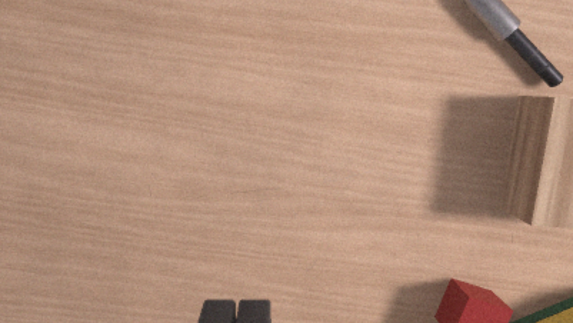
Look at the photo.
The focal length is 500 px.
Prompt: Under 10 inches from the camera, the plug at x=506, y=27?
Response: Yes

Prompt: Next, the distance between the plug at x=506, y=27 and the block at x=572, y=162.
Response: 2.3 inches

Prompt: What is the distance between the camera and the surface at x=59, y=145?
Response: 8.1 inches

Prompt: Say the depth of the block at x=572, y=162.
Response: 7.4 inches

